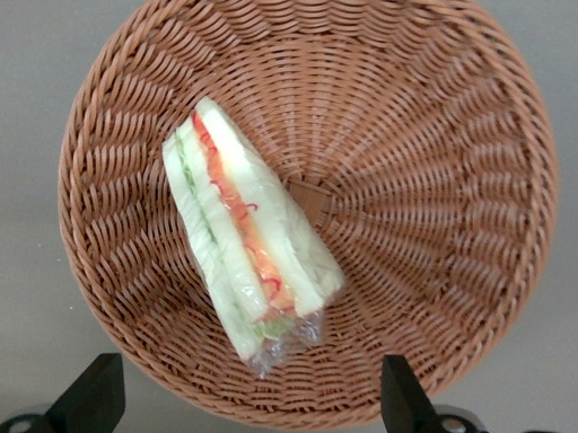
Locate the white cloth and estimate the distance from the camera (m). The camera can't see the white cloth from here.
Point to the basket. (x=466, y=170)
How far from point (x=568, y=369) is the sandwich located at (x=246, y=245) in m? The vector from the sandwich located at (x=246, y=245) to point (x=568, y=369) has a length of 0.296 metres.
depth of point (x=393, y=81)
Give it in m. Seen from the camera, point (x=393, y=81) lies at a depth of 0.278 metres.
